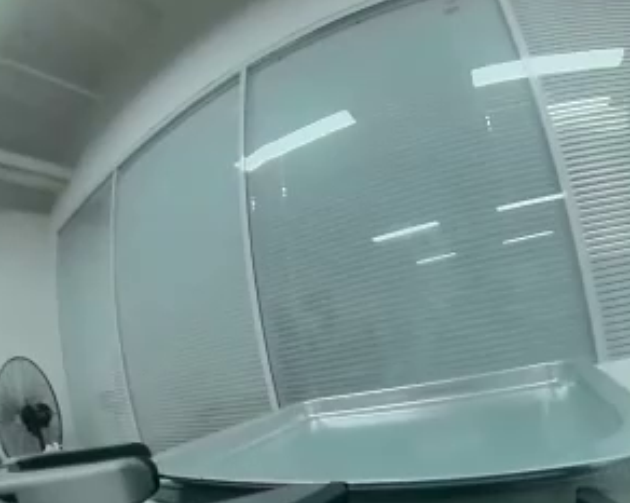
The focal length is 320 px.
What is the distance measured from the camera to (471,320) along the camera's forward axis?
2.616 feet

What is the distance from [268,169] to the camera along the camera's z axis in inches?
52.47

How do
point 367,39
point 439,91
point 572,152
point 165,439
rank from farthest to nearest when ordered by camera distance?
point 165,439
point 367,39
point 439,91
point 572,152

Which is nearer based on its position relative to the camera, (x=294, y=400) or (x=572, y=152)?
(x=572, y=152)

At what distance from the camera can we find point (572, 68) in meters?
0.756

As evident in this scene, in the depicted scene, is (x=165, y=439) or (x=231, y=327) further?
(x=165, y=439)

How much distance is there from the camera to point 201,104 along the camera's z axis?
1703mm

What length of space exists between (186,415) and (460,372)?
127.3 centimetres

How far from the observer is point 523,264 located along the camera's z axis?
2.434 feet

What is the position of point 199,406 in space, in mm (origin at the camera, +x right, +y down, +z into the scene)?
(-543, 638, 1403)

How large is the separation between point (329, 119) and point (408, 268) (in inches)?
24.81

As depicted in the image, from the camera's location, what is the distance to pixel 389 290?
3.142 feet

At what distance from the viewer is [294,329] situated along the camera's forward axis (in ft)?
3.750

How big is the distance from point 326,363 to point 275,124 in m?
0.933

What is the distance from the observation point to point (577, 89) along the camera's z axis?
737 mm

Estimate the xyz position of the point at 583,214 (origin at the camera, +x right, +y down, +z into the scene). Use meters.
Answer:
(0.674, -0.136, 0.668)

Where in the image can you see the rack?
(484,430)

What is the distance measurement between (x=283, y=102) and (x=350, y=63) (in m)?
0.300
